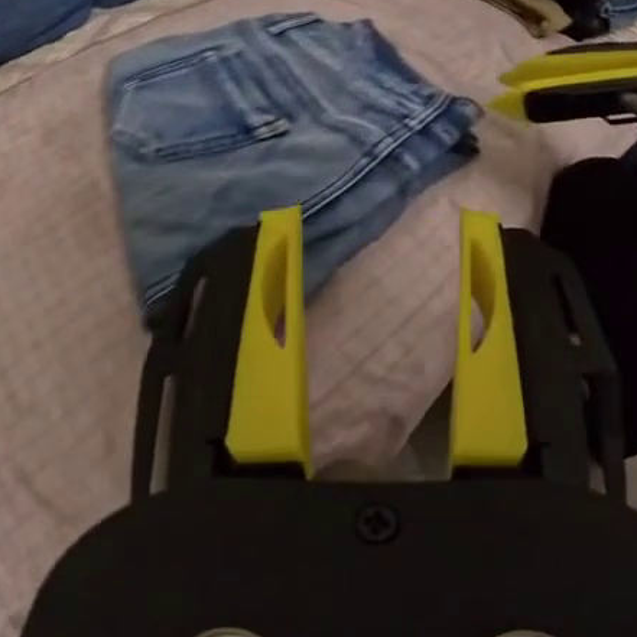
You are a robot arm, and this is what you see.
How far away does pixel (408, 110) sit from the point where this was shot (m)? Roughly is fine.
0.42 m
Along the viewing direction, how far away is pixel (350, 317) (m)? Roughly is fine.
0.37 m
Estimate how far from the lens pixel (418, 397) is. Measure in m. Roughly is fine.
0.35 m
